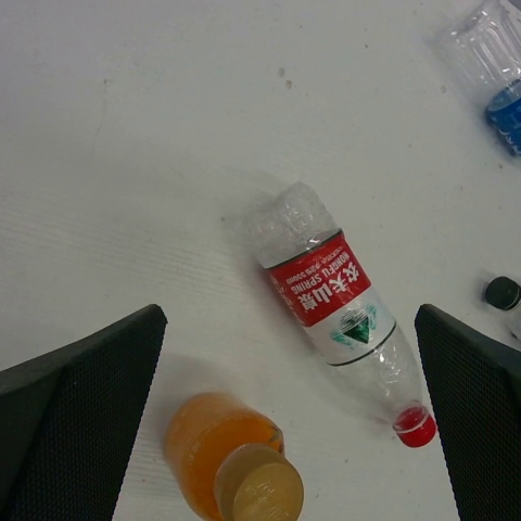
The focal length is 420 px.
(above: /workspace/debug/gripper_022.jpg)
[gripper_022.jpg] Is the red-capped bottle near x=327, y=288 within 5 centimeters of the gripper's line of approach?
no
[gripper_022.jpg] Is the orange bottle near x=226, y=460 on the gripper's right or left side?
left
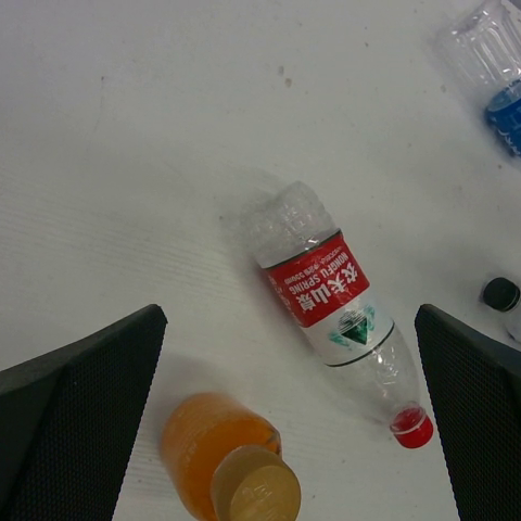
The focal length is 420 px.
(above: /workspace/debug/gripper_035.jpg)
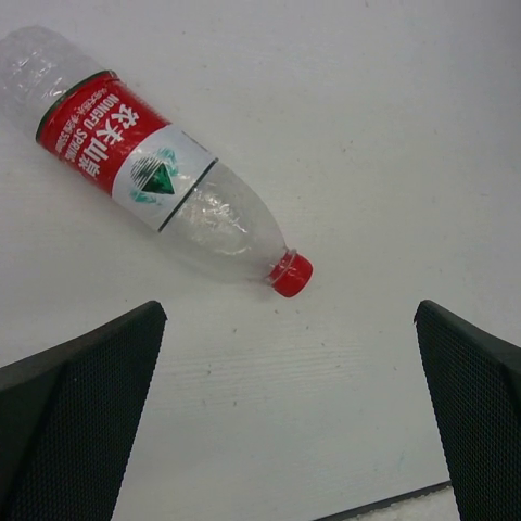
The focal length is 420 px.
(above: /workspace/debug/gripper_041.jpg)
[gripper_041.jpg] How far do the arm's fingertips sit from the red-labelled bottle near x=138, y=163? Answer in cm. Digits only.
15.9
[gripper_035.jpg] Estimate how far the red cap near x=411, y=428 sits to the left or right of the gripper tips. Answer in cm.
9.1 right
